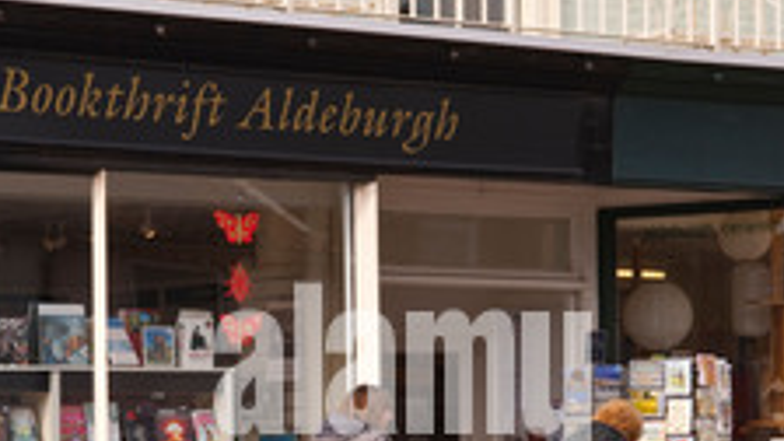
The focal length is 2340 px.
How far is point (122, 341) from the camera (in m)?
13.320
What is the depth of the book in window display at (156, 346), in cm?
1349.2
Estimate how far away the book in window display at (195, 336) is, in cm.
1365.6
